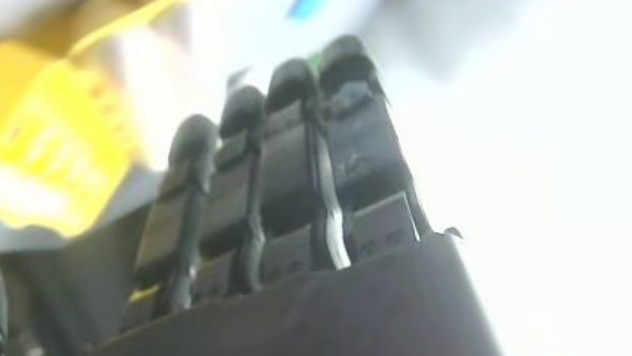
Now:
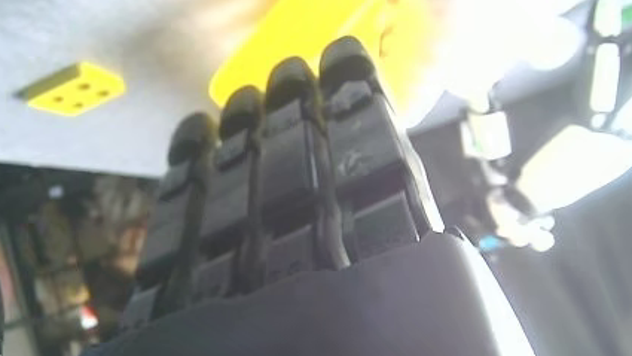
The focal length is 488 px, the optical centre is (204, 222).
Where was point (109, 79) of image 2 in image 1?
out of view
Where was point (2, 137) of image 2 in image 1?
out of view
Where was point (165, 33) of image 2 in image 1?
out of view
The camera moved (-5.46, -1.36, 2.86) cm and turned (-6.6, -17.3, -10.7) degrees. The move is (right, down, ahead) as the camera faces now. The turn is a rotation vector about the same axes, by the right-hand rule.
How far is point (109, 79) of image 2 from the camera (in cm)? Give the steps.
In image 1: out of view, so can't triangulate
Estimated depth ≈ 26.6 cm
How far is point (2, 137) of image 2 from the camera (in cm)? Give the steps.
In image 1: out of view, so can't triangulate
Estimated depth ≈ 31.0 cm
